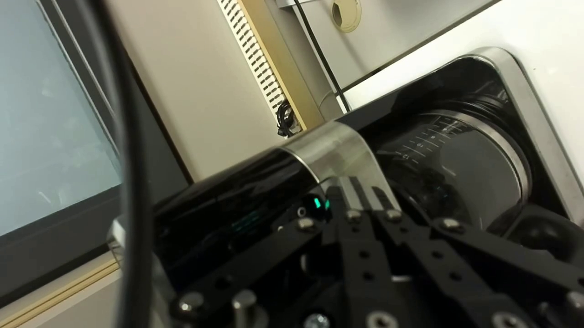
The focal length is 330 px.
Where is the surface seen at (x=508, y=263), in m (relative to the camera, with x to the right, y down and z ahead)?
(0.067, 0.030, 0.104)

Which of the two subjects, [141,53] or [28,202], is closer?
[28,202]

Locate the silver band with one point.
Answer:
(346, 151)

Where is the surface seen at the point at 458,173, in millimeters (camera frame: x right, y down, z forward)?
(130, 7, 263)

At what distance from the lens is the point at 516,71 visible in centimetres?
30.3

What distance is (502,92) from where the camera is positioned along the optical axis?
29.6 cm

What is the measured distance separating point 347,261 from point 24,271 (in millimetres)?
439

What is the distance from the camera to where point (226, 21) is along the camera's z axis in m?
0.659

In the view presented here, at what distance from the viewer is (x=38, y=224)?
0.409 metres

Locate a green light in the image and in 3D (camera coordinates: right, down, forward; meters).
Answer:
(317, 202), at (0.013, 0.019, 0.171)

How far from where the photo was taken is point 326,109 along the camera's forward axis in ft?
2.218

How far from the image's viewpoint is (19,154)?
0.470 m

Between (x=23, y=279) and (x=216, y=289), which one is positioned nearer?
(x=216, y=289)

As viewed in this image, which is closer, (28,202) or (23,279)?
(23,279)

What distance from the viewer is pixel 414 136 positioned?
0.947 ft

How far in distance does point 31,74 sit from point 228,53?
0.314 metres

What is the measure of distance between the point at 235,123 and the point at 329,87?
216mm

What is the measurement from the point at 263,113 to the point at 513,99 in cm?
45.4

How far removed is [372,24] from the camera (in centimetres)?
58.4
